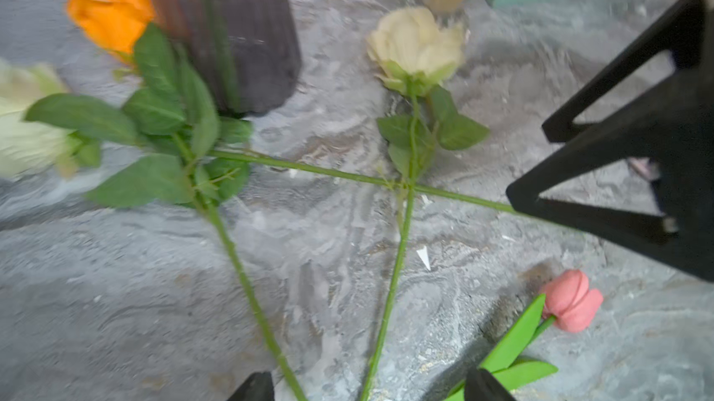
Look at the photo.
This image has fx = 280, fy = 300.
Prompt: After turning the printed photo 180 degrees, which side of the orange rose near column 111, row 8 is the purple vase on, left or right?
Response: Left

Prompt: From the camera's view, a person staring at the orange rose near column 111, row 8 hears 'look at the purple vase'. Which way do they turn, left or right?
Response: Right

